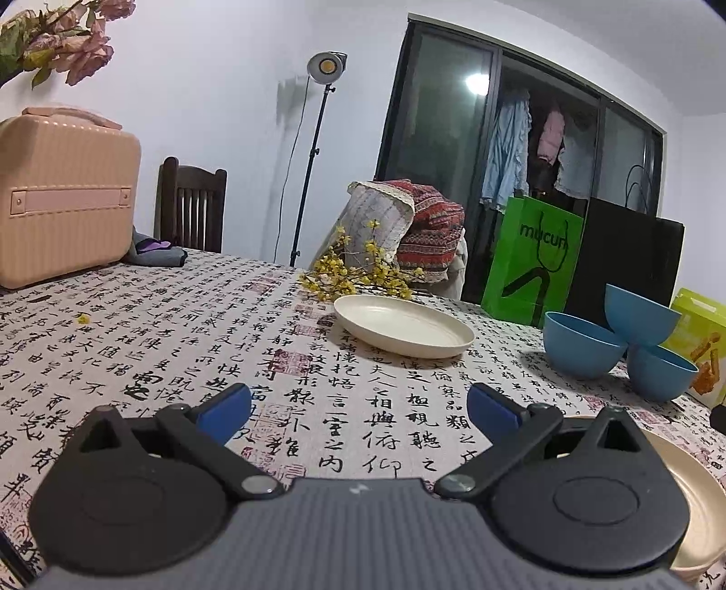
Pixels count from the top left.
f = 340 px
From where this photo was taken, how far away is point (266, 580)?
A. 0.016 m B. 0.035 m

B

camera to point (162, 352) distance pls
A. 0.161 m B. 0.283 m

B

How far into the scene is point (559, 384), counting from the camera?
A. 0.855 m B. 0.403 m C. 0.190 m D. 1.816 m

B

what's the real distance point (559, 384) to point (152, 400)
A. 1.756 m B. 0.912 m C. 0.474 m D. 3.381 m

C

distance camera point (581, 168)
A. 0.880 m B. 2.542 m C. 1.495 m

B

